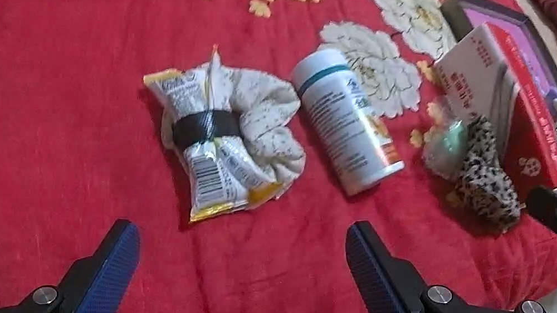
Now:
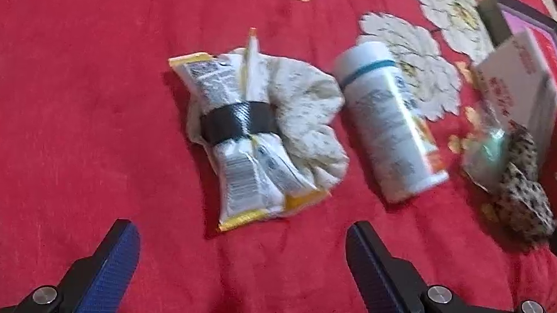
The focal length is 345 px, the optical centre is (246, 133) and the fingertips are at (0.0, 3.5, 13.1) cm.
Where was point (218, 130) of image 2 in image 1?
[187, 136]
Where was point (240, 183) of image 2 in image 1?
[205, 180]
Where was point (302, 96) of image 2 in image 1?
[262, 102]
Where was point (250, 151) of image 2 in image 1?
[214, 152]
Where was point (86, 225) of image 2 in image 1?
[79, 227]
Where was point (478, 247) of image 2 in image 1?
[444, 233]
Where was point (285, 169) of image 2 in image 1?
[246, 166]
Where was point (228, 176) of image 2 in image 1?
[195, 175]
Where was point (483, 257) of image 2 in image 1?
[449, 241]
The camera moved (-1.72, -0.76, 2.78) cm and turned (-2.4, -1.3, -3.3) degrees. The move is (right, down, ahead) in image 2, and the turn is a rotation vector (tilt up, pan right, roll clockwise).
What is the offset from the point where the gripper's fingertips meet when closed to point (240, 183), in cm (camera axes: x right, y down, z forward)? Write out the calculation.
Match in image 1: (205, 180)
Lens distortion: small
Corrected for the turn = (205, 180) rotated by (2.4, 1.3, 3.3) degrees = (211, 163)
Shift in x = 211 - 240 = -29 px
Pixels from centre = 211 - 246 = -35 px
Depth = (focal length * move right - pixels from centre * move ahead) / shift = (345 * (-1.72) - (-35) * 2.78) / (-29) = (-593.4 - (-97.3)) / (-29) = -496.1 / (-29) = 17.1 cm
Right of the camera = (x - centre x) * depth / focal length = (240 - 246) * 17.1 / 345 = -0.3 cm
Down from the camera = (y - centre y) * depth / focal length = (183 - 133) * 17.1 / 345 = 2.5 cm
Offset = (right, down, depth) - fingertips = (-0.3, 2.5, 17.1) - (0.0, 3.5, 13.1) = (-0.3, -1.0, 4.0) cm
If I closed now, would that point be between the fingertips? no
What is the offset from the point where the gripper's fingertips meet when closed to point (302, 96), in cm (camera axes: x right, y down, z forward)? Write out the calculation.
Match in image 1: (262, 102)
Lens distortion: small
Corrected for the turn = (262, 102) rotated by (2.4, 1.3, 3.3) degrees = (272, 89)
Shift in x = 272 - 302 = -30 px
Pixels from centre = 272 - 246 = 26 px
Depth = (focal length * move right - pixels from centre * move ahead) / shift = (345 * (-1.72) - 26 * 2.78) / (-30) = (-593.4 - 72.28) / (-30) = -665.68 / (-30) = 22.2 cm
Right of the camera: about 3.7 cm
Down from the camera: about -2.5 cm
Offset = (right, down, depth) - fingertips = (3.7, -2.5, 22.2) - (0.0, 3.5, 13.1) = (3.7, -6.0, 9.1) cm
If I closed now, would that point be between the fingertips? no
